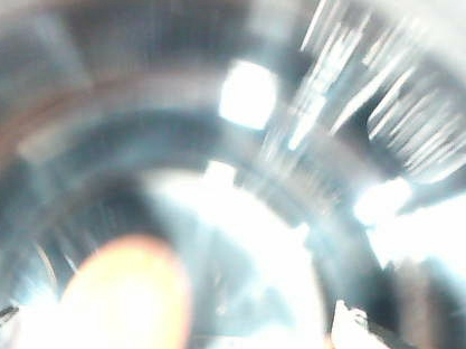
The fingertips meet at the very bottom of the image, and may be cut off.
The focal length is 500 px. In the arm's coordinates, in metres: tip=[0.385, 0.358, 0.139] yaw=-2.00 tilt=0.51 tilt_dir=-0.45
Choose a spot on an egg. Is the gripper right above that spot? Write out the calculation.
Egg: pixel (122, 330)
Going straight down, the gripper lands at: (185, 321)
Error right in the picture ~ -0.027 m
Error up in the picture ~ -0.004 m
Picture right, in the arm's axes = (cos(yaw), sin(yaw)) = (cos(-2.00), sin(-2.00)) = (-0.416, -0.909)
Picture up, in the arm's axes = (-sin(yaw), cos(yaw)) = (0.909, -0.416)
Move = error right * picture right + error up * picture up = -0.027 * (-0.416, -0.909) + (-0.004) * (0.909, -0.416) = (0.008, 0.026) m
Target = tip + move = (0.385, 0.358) + (0.008, 0.026) = (0.393, 0.384) m
Distance to move = sqrt(0.008**2 + 0.026**2) = 0.027 m
Lined up (within 0.02 m)? 0.027 >= 0.02, so no
